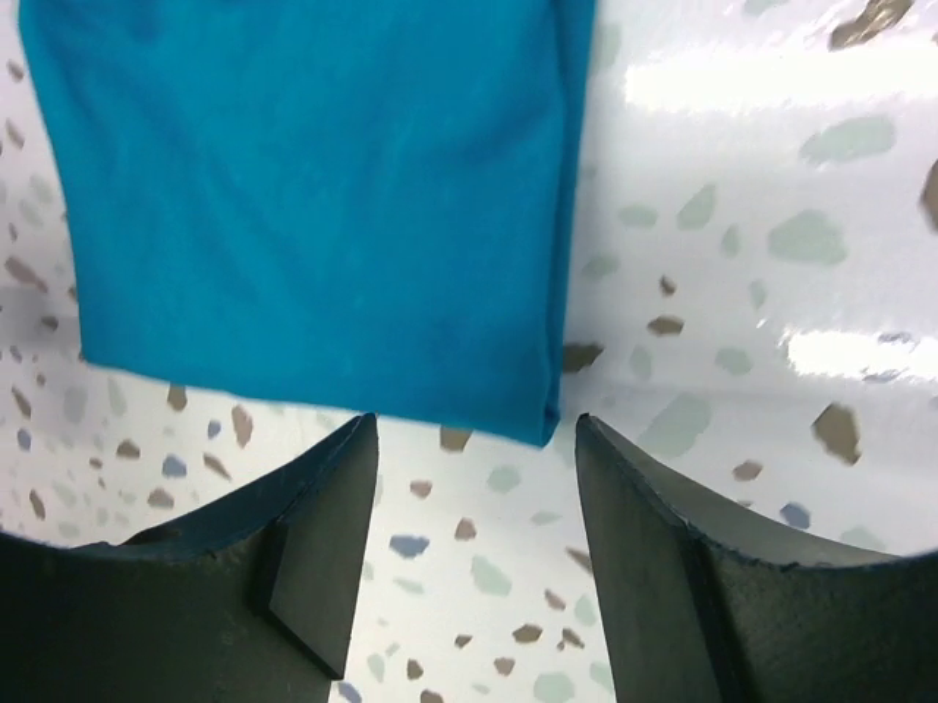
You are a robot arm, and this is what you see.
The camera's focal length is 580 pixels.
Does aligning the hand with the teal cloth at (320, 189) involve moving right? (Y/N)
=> N
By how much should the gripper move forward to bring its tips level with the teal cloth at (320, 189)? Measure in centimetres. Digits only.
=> 8.5
